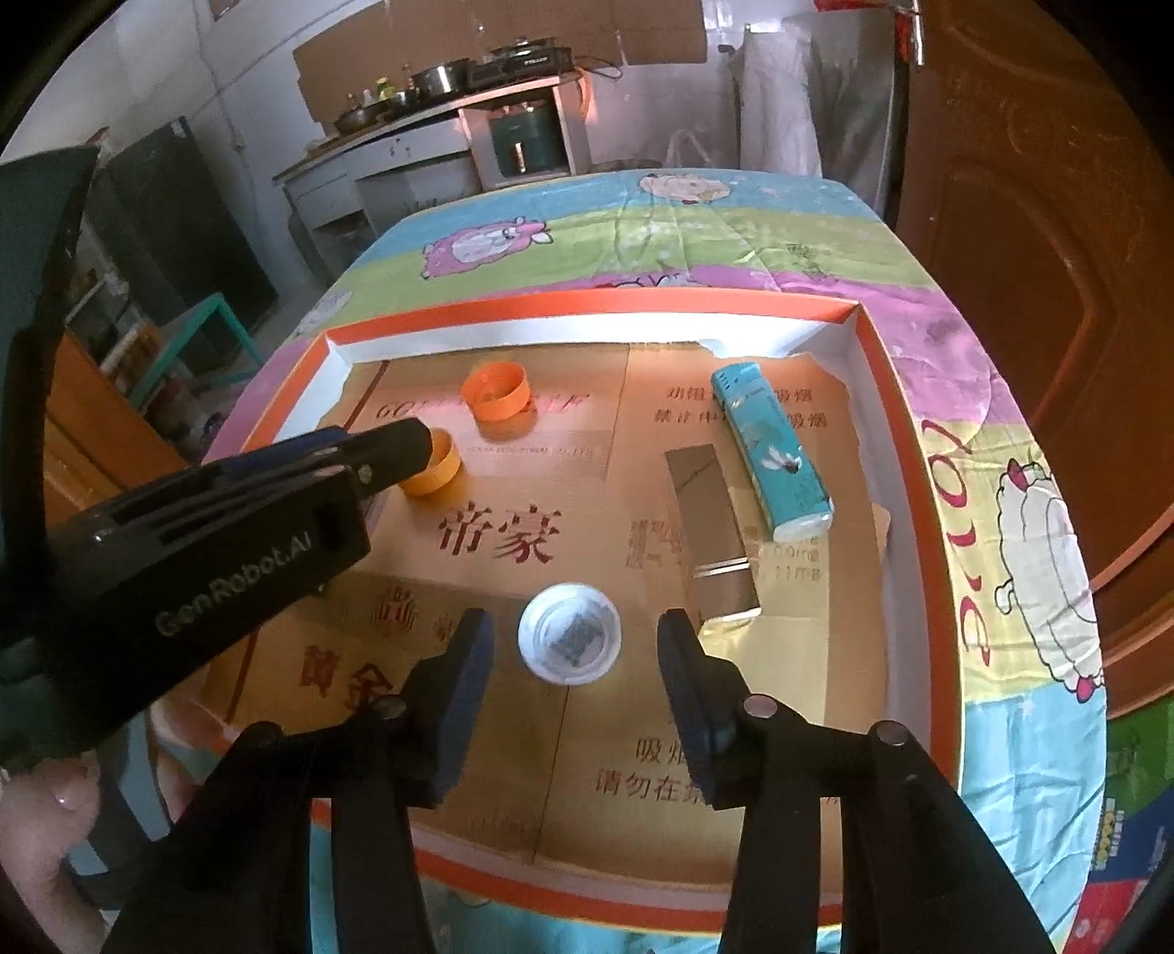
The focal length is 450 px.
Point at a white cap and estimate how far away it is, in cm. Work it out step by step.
Pixel: (569, 642)
Endpoints: (517, 634), (621, 634)
Apparent size = 621 − 517 = 104 px
Real size ≈ 3.1 cm
Distance from the camera = focal length × real size / apparent size = 450 × 3.1 / 104 = 13.4 cm
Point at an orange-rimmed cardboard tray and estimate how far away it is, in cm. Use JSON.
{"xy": [887, 381], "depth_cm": 14.2}
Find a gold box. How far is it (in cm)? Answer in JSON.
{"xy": [707, 514], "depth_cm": 13.4}
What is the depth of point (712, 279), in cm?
24.3
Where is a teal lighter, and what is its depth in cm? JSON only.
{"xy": [771, 454], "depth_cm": 14.8}
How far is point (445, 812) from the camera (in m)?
0.115
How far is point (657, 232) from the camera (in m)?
0.291
